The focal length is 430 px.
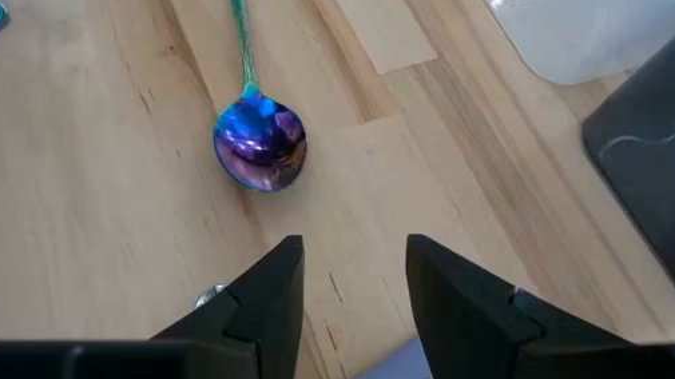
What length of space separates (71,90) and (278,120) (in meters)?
0.105

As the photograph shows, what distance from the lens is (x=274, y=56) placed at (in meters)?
0.236

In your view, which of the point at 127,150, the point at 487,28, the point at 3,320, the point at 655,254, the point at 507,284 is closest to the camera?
the point at 507,284

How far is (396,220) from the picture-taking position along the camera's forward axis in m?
0.213

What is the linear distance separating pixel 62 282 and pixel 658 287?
281 mm

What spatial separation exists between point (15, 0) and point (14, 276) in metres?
0.149

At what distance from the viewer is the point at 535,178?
23.8 centimetres

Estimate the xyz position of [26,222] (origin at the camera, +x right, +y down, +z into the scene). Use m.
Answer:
(-0.132, 0.014, 0.179)

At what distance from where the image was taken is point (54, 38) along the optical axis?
0.214m

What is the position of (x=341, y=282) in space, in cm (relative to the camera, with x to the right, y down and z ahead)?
(0.2, 4.1, 19.6)

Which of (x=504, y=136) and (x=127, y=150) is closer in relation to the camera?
(x=127, y=150)

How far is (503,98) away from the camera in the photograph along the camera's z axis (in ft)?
0.838

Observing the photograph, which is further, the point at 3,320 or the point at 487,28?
the point at 487,28

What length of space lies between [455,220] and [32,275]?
189 mm

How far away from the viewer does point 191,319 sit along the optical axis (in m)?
0.063

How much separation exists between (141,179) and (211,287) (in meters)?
0.060

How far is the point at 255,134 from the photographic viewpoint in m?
0.189

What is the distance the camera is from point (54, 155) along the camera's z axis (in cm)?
19.2

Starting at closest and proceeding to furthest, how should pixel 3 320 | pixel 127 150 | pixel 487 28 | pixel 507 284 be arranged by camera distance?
1. pixel 507 284
2. pixel 3 320
3. pixel 127 150
4. pixel 487 28

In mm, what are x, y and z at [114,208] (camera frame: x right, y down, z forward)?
(-99, 9, 188)

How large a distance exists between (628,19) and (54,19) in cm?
29.0

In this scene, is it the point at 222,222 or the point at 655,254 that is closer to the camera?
the point at 222,222

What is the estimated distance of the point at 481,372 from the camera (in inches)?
2.83
